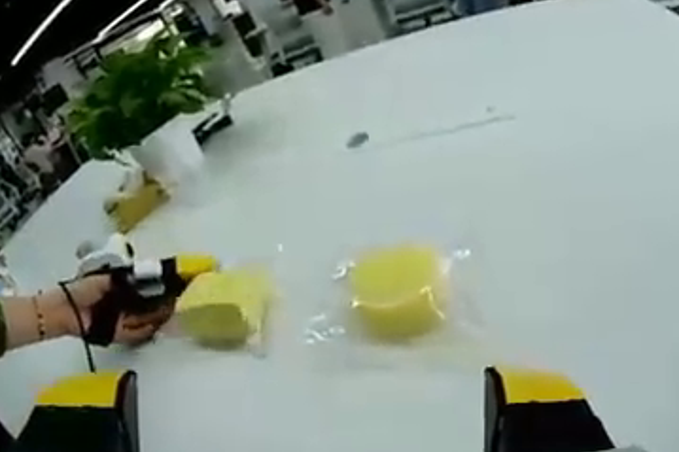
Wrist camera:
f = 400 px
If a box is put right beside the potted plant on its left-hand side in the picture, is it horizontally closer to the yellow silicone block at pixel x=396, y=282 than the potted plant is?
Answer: No.
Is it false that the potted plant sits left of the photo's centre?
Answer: No.
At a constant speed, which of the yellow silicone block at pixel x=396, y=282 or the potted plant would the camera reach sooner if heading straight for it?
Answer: The yellow silicone block.
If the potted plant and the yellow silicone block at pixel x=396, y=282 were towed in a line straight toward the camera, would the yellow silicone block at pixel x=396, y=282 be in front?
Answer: Yes.
